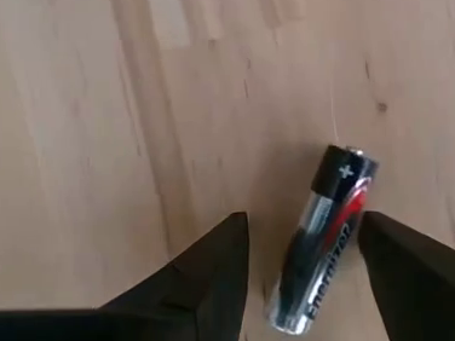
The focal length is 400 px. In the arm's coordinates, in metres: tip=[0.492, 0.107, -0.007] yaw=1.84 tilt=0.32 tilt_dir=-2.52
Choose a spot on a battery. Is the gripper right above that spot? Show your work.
Battery: at (343, 180)
Going straight down, the gripper lands at: (314, 228)
Error right in the image: about 0.006 m
Error up in the image: about 0.016 m
Image right, in the arm's axes = (cos(yaw), sin(yaw)) = (cos(1.84), sin(1.84)) = (-0.266, 0.964)
Image up, in the arm's axes = (-sin(yaw), cos(yaw)) = (-0.964, -0.266)
Move = error right * image right + error up * image up = 0.006 * (-0.266, 0.964) + 0.016 * (-0.964, -0.266) = (-0.017, 0.002) m
New position = tip + move = (0.492, 0.107) + (-0.017, 0.002) = (0.475, 0.109) m
Distance to move = sqrt((-0.017)^2 + 0.002^2) = 0.017 m
Lined up (within 0.02 m)? 0.017 < 0.02, so yes
